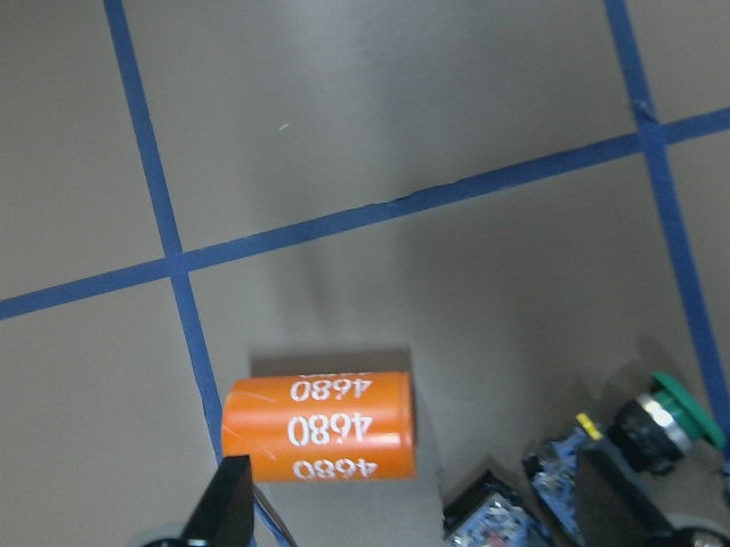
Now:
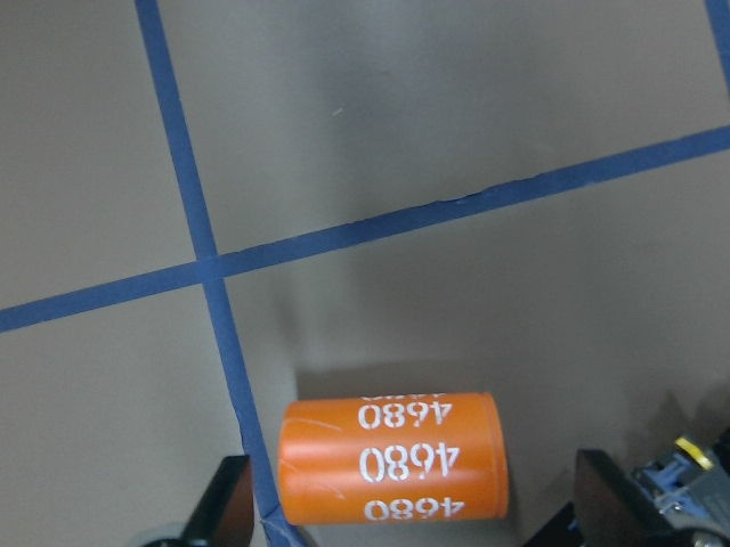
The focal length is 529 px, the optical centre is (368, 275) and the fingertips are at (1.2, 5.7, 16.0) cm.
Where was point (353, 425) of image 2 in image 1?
[285, 398]
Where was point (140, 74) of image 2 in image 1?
[115, 93]
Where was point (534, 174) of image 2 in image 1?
[454, 180]
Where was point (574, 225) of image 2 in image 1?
[492, 224]
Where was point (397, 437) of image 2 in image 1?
[321, 408]
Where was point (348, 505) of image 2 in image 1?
[279, 465]
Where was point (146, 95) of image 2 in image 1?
[120, 112]
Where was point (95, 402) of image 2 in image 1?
[80, 382]
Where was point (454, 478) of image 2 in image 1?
[366, 442]
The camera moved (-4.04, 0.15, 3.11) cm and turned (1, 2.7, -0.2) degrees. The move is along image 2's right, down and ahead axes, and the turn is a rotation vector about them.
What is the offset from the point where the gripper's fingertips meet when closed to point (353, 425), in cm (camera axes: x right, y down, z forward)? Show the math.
Match in image 1: (285, 398)
Lens distortion: small
Without the rotation = (285, 398) rotated by (-1, -2.7, 0.2) degrees = (258, 409)
Parallax in x = 258 - 353 = -95 px
Pixels from centre = 258 - 368 = -110 px
Depth = (focal length * move right - pixels from centre * move ahead) / parallax = (529 * (-4.04) - (-110) * 3.11) / (-95) = (-2137.16 - (-342.1)) / (-95) = -1795.06 / (-95) = 18.9 cm
Right of the camera = (x - centre x) * depth / focal length = (353 - 368) * 18.9 / 529 = -0.5 cm
Down from the camera = (y - centre y) * depth / focal length = (425 - 275) * 18.9 / 529 = 5.4 cm
Offset = (right, down, depth) - fingertips = (-0.5, 5.4, 18.9) - (1.2, 5.7, 16.0) = (-1.7, -0.3, 2.9) cm
Between the fingers? no
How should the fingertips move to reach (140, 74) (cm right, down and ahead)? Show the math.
Match in image 1: (115, 93)
Lens distortion: small
Without the rotation = (115, 93) rotated by (-1, -2.7, 0.2) degrees = (86, 98)
Parallax in x = 86 - 140 = -54 px
Pixels from centre = 86 - 368 = -282 px
Depth = (focal length * move right - pixels from centre * move ahead) / parallax = (529 * (-4.04) - (-282) * 3.11) / (-54) = (-2137.16 - (-877.02)) / (-54) = -1260.14 / (-54) = 23.3 cm
Right of the camera = (x - centre x) * depth / focal length = (140 - 368) * 23.3 / 529 = -10.0 cm
Down from the camera = (y - centre y) * depth / focal length = (74 - 275) * 23.3 / 529 = -8.9 cm
Offset = (right, down, depth) - fingertips = (-10.0, -8.9, 23.3) - (1.2, 5.7, 16.0) = (-11.2, -14.6, 7.3) cm
Between the fingers? no
